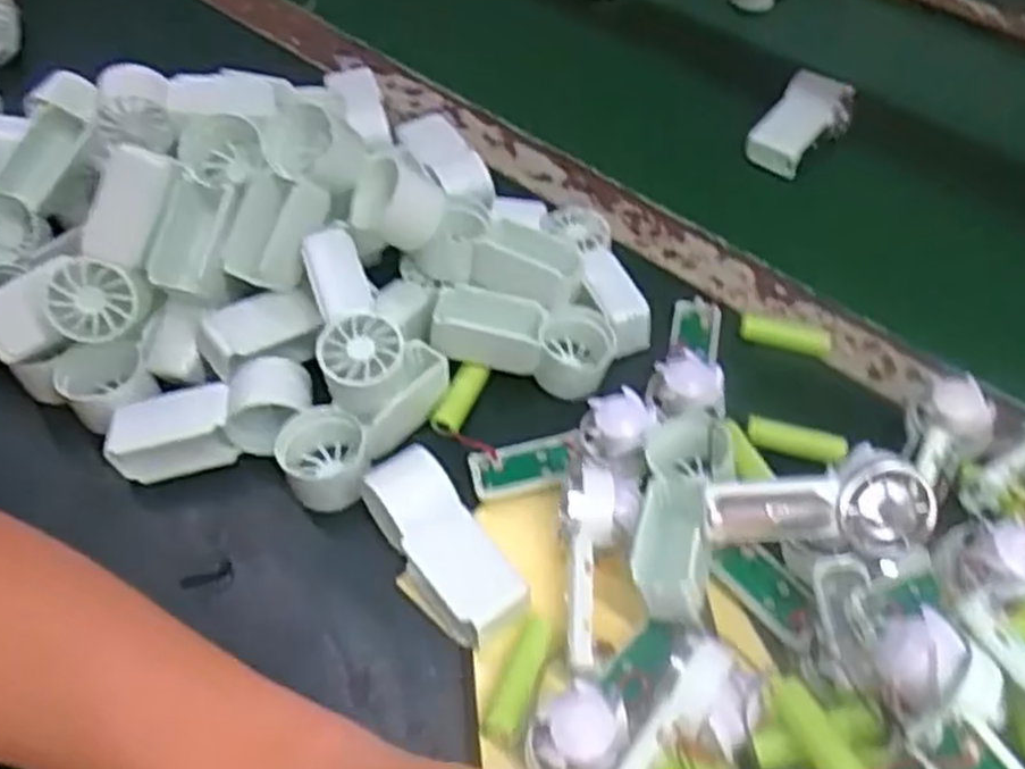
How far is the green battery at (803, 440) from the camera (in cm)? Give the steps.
Endpoints: (745, 430), (847, 454)
Actual size ≈ 5.4 cm
Apparent size = √((847 − 745)² + (454 − 430)²) = 105 px
Focal length ≈ 880 px
Distance from the camera = focal length × actual size ÷ apparent size = 880 × 5.4 ÷ 105 = 45.3 cm
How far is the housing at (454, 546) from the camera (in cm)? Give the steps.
Endpoints: (375, 465), (493, 631)
Actual size ≈ 9.0 cm
Apparent size = √((493 − 375)² + (631 − 465)²) = 204 px
Distance from the camera = focal length × actual size ÷ apparent size = 880 × 9.0 ÷ 204 = 38.8 cm
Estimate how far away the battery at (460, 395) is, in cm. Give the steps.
Endpoints: (478, 365), (440, 434)
Actual size ≈ 4.1 cm
Apparent size = √((478 − 440)² + (434 − 365)²) = 79 px
Distance from the camera = focal length × actual size ÷ apparent size = 880 × 4.1 ÷ 79 = 45.7 cm
